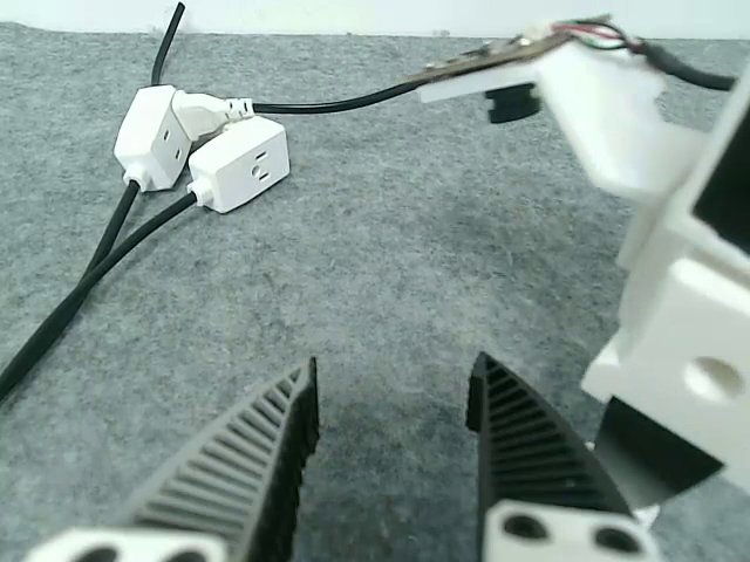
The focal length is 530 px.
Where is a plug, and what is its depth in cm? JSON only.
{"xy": [240, 163], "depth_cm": 24.9}
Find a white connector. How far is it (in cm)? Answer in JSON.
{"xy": [165, 120], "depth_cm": 25.7}
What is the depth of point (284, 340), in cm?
21.6
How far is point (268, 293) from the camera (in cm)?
23.1
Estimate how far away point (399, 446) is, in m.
0.19
